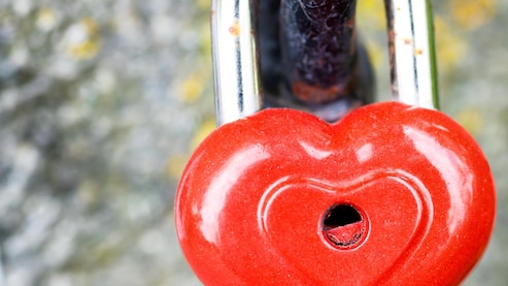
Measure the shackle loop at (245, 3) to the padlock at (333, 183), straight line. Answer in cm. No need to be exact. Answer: Best guess: 3 centimetres.
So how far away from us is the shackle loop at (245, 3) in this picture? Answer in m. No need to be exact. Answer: Approximately 0.16 metres.
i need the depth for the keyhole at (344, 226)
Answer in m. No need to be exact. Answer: 0.16 metres from the camera.
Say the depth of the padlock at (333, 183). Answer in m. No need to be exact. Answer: I'd say 0.16 metres.
